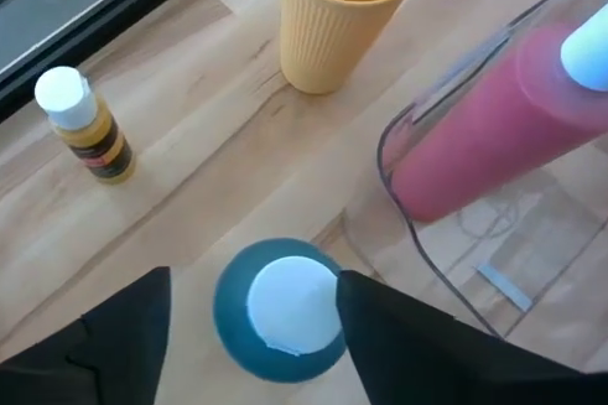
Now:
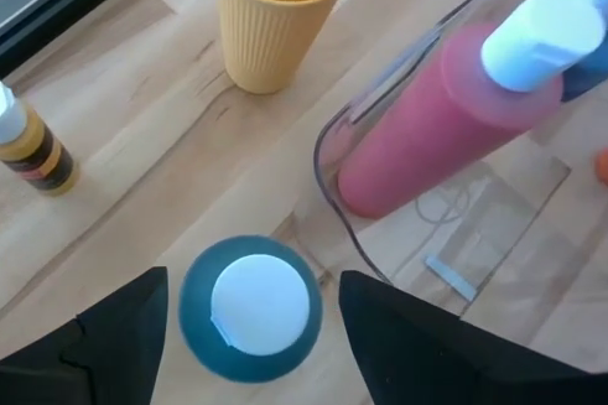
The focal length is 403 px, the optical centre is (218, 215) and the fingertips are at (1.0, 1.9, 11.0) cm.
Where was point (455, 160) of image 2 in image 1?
[522, 161]
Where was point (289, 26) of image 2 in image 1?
[351, 26]
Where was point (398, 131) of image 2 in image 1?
[464, 130]
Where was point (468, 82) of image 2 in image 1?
[544, 80]
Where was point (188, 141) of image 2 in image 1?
[242, 138]
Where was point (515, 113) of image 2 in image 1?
[593, 113]
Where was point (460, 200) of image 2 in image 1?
[509, 212]
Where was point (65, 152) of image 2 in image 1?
[125, 143]
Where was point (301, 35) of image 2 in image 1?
[362, 35]
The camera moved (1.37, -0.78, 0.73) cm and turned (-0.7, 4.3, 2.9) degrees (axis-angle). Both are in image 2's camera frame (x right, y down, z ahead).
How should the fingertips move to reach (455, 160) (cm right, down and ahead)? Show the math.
Match in image 1: (522, 161)
Lens distortion: small
Without the rotation = (522, 161) rotated by (0.7, -4.3, -2.9) degrees = (475, 145)
Parallax in x = 475 − 455 = 20 px
Pixels from centre = 475 − 218 = 257 px
Depth = (focal length × move right − pixels from centre × move ahead) / parallax = (403 × 1.37 − 257 × 0.73) / 20 = (552.11 − 187.61) / 20 = 364.5 / 20 = 18.2 cm
Right of the camera = (x − centre x) × depth / focal length = (455 − 218) × 18.2 / 403 = 10.7 cm
Down from the camera = (y − centre y) × depth / focal length = (160 − 215) × 18.2 / 403 = -2.5 cm
From the fingertips = (right, down, depth) − fingertips = (10.7, -2.5, 18.2) − (1.0, 1.9, 11.0) = (9.7, -4.4, 7.2) cm
Is that point where the fingertips would close? no
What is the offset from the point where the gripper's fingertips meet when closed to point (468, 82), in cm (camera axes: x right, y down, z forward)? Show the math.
Match in image 1: (544, 80)
Lens distortion: small
Without the rotation = (544, 80) rotated by (0.7, -4.3, -2.9) degrees = (491, 67)
Parallax in x = 491 − 468 = 23 px
Pixels from centre = 491 − 218 = 273 px
Depth = (focal length × move right − pixels from centre × move ahead) / parallax = (403 × 1.37 − 273 × 0.73) / 23 = (552.11 − 199.29) / 23 = 352.82 / 23 = 15.3 cm
Right of the camera = (x − centre x) × depth / focal length = (468 − 218) × 15.3 / 403 = 9.5 cm
Down from the camera = (y − centre y) × depth / focal length = (82 − 215) × 15.3 / 403 = -5.0 cm
From the fingertips = (right, down, depth) − fingertips = (9.5, -5.0, 15.3) − (1.0, 1.9, 11.0) = (8.5, -6.9, 4.3) cm
Is that point where the fingertips would close? no
